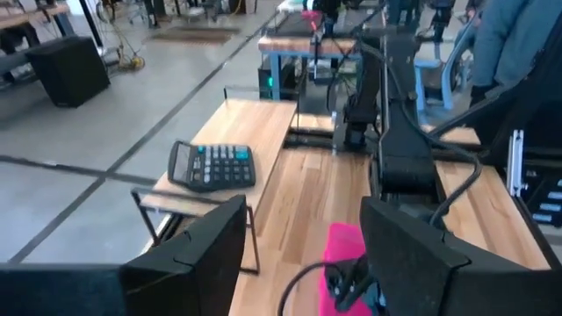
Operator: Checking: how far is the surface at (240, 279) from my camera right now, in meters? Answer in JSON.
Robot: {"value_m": 0.528}
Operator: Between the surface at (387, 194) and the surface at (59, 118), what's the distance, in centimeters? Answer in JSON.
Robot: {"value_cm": 374.0}
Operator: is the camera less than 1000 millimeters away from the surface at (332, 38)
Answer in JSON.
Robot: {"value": false}
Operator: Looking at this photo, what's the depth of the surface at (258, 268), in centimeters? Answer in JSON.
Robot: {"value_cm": 54.1}
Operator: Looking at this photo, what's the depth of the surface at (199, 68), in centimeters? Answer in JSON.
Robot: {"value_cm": 402.4}
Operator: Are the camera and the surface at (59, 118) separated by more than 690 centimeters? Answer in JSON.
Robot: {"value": false}
